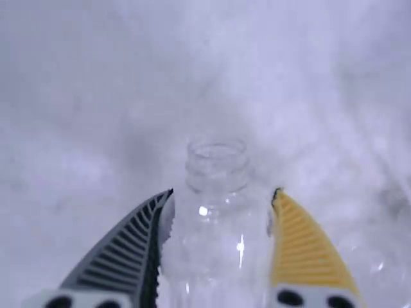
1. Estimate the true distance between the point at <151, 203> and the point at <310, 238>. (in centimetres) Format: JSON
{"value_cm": 6.2}
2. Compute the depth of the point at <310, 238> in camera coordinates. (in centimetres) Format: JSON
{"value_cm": 10.0}
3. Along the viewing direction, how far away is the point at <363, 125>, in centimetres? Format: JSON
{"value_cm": 14.9}
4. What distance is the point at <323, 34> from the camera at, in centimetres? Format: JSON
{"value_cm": 13.7}
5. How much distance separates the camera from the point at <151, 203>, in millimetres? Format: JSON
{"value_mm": 118}
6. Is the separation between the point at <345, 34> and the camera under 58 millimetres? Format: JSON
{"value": false}
